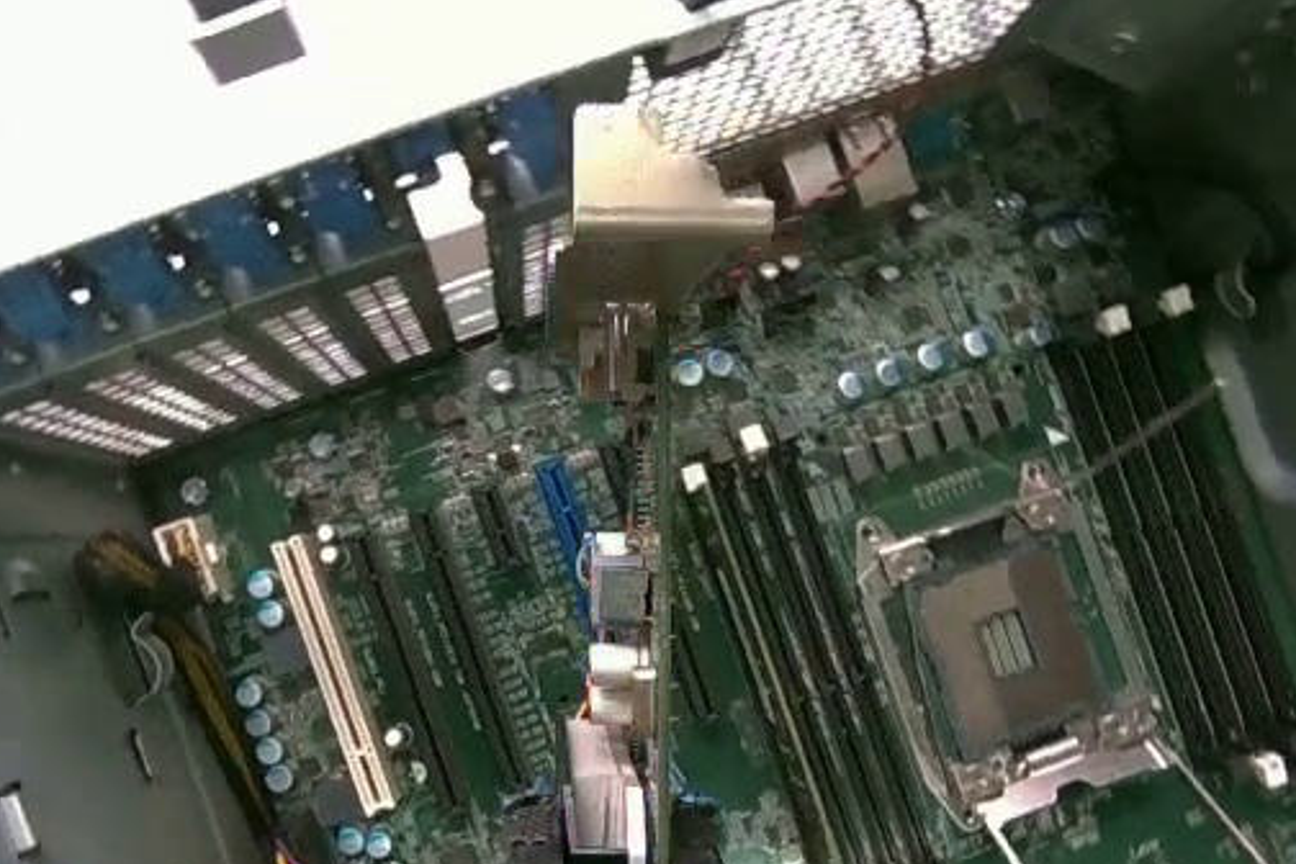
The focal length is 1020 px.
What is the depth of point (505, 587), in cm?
31.2
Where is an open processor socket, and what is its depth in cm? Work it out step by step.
Pixel: (1011, 659)
Edge pixels: (944, 804), (1147, 692)
Size in pixels = √((1147 − 944)² + (804 − 692)²) = 232 px
True size ≈ 7.3 cm
Depth = focal length × true size / size in pixels = 1020 × 7.3 / 232 = 32.1 cm
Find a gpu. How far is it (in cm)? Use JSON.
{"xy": [613, 762], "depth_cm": 14.7}
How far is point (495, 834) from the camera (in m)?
0.308
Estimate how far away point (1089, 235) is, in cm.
31.1
